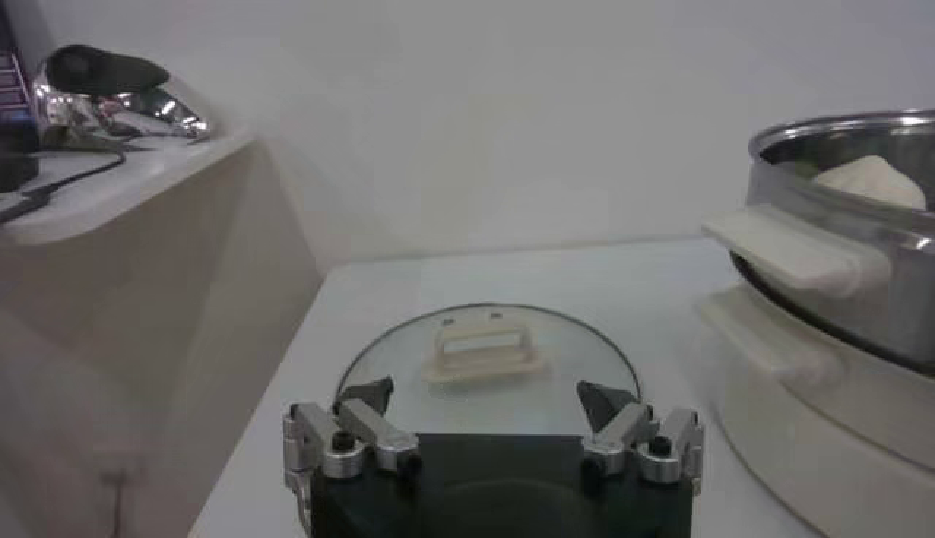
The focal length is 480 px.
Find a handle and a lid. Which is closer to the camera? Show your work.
Handle: pixel (820, 262), depth ~ 22.5 cm
Lid: pixel (485, 363), depth ~ 42.5 cm
Comparison: 22.5 < 42.5
Answer: handle
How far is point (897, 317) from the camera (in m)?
0.22
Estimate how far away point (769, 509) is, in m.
0.33
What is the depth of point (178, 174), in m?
0.47
